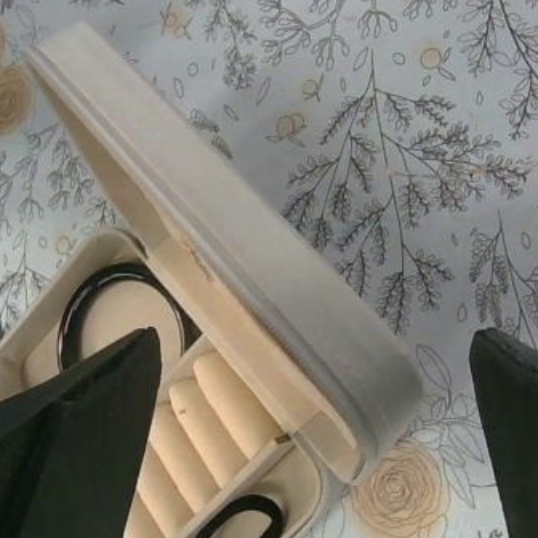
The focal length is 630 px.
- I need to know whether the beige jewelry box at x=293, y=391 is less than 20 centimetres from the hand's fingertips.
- Yes
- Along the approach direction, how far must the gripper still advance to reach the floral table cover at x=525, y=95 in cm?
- 12.8 centimetres
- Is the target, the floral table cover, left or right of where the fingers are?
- Right
